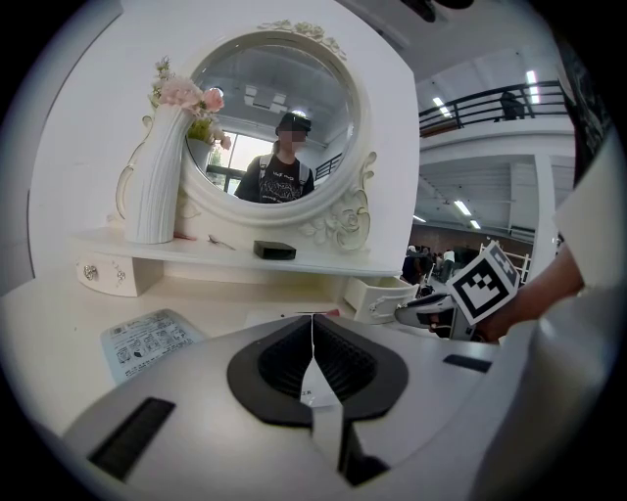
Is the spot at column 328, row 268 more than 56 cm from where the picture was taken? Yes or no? No.
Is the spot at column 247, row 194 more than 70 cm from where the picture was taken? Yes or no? No.
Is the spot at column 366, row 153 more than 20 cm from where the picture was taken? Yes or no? Yes.
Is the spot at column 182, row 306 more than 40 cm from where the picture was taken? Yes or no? No.
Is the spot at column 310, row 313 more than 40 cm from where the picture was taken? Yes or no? No.
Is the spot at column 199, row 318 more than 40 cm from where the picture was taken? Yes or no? No.
